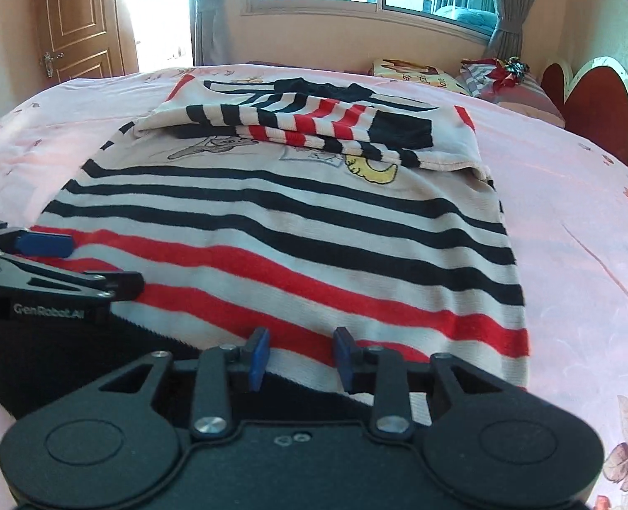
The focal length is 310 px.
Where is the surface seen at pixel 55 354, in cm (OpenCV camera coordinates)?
(-16.0, 6.1, 13.4)

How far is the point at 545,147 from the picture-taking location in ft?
1.294

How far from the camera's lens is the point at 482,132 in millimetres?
387

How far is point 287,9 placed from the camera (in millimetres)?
1491

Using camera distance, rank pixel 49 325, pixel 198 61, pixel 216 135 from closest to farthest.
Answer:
1. pixel 49 325
2. pixel 216 135
3. pixel 198 61

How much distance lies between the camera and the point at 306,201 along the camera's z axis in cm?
23.8

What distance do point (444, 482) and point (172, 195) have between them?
0.849 feet

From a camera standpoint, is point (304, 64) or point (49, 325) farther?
point (304, 64)

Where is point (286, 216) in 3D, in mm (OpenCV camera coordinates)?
(-20, -28, 223)

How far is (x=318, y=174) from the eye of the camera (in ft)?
0.867

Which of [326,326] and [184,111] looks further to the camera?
[184,111]

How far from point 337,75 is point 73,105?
594 millimetres

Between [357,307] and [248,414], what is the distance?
0.083 m

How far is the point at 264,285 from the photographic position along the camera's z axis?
6.98 inches

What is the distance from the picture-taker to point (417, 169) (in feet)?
0.921

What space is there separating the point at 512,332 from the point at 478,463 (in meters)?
0.148

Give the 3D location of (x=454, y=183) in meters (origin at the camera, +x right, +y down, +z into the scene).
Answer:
(0.130, -0.067, 0.260)

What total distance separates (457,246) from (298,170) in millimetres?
149

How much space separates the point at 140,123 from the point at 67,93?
23.23 inches

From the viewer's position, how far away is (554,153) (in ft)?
1.260

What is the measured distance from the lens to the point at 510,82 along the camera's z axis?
102.0 cm

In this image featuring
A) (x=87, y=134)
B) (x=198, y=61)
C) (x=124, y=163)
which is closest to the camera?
(x=124, y=163)
